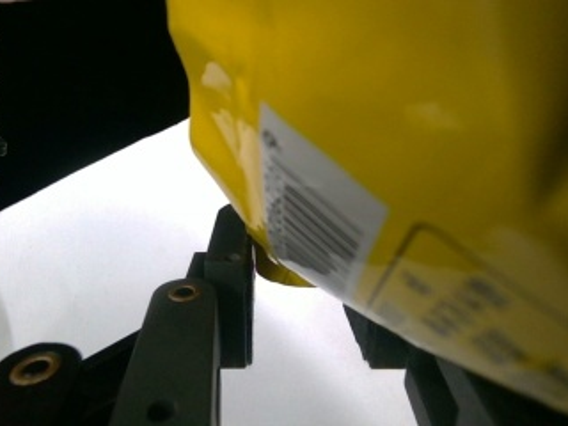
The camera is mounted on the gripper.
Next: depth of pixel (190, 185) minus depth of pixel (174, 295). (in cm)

Approx. 25.4 cm

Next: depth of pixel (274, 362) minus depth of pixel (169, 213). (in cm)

Approx. -9.3 cm

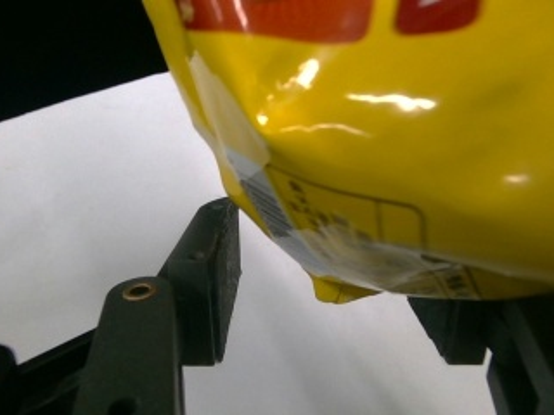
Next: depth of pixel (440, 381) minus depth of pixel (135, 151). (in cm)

Approx. -12.4 cm

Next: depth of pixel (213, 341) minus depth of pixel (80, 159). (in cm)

Approx. -19.8 cm

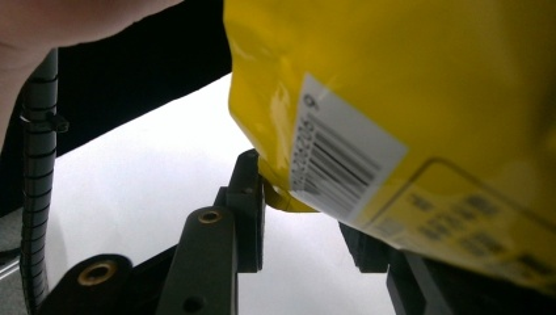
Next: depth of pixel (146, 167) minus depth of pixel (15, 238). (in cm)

Approx. -77.4 cm

